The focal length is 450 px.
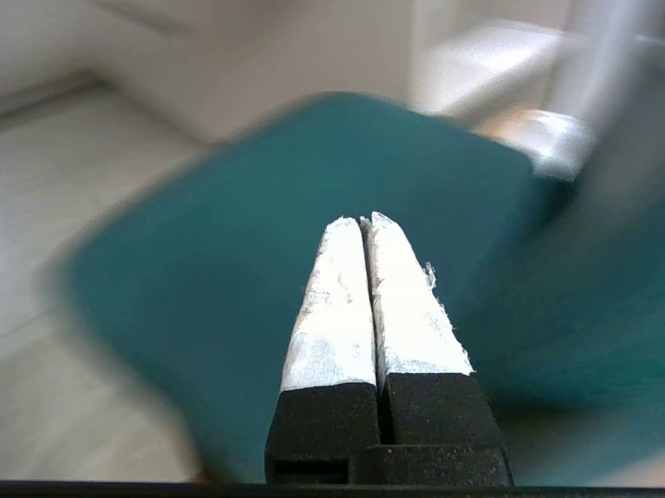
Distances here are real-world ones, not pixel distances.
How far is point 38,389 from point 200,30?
96.1cm

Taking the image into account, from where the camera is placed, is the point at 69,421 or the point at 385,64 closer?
the point at 385,64

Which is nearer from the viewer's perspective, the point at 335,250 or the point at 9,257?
the point at 335,250

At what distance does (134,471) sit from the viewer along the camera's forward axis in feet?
2.808

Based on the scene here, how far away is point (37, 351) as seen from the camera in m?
1.070

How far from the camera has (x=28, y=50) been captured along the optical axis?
73.65 inches

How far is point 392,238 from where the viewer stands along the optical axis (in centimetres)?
12.1

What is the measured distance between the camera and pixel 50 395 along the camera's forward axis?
98.4 centimetres

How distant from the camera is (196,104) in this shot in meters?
1.427

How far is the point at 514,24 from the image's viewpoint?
1.175 m

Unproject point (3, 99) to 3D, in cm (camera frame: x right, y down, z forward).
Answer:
(-141.0, -64.2, 188.9)

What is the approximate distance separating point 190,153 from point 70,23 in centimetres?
86.2

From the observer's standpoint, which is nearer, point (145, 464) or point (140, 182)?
point (145, 464)

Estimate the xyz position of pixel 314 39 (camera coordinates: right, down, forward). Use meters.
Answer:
(-0.035, -0.405, 0.876)

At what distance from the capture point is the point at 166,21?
4.243ft

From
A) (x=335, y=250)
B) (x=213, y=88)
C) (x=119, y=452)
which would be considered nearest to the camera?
(x=335, y=250)

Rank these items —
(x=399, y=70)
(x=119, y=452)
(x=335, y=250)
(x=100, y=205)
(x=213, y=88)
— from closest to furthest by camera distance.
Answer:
(x=335, y=250) < (x=399, y=70) < (x=119, y=452) < (x=213, y=88) < (x=100, y=205)

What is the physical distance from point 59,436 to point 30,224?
81.9cm

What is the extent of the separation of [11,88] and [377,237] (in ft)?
7.716

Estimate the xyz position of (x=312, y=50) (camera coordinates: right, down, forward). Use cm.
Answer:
(-4.0, -39.2, 89.5)

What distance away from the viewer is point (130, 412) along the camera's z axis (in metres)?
0.950

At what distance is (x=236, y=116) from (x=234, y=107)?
0.086ft

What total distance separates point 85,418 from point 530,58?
4.376 ft
